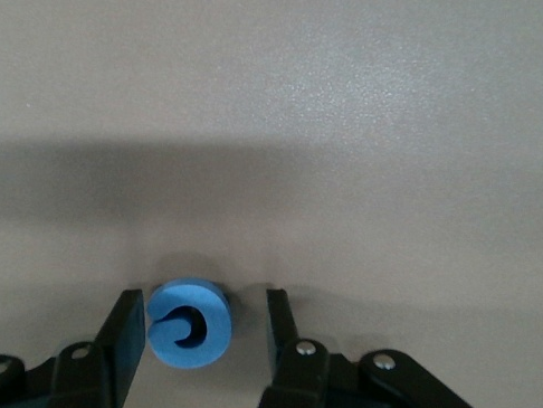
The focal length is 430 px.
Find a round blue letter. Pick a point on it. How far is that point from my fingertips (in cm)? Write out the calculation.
Where the fingertips would meet: pixel (204, 311), depth ≈ 16.4 cm
Round blue letter: pixel (189, 323), depth ≈ 15.5 cm
Forward = object depth - fingertip depth = 15.5 - 16.4 = -0.9 cm
Right of the fingertips ≈ -0.5 cm
Down from the fingertips ≈ 0.1 cm
Straight-line distance = sqrt(forward^2 + right^2 + down^2) = sqrt((-0.9)^2 + (-0.5)^2 + 0.1^2) = 1.0 cm
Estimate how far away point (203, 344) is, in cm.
15.4
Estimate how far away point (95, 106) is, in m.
0.158
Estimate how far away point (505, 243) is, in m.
0.155
